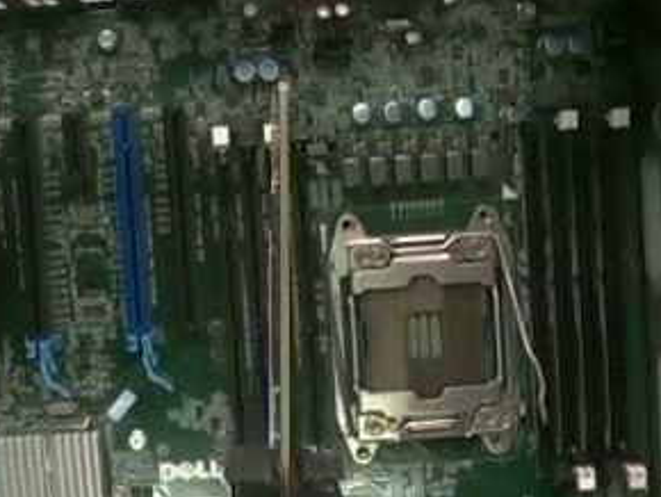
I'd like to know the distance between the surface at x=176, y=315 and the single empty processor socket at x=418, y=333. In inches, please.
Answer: Just about 3.9 in.
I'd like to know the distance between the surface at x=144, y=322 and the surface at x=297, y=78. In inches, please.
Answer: Just about 4.6 in.
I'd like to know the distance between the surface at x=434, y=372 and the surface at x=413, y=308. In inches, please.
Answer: Just about 1.1 in.
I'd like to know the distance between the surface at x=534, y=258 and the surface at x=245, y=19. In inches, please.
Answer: Just about 6.1 in.
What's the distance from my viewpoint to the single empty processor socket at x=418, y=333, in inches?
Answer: Looks like 14.9 in.
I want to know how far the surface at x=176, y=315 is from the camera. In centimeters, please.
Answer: About 36.9 cm from the camera.
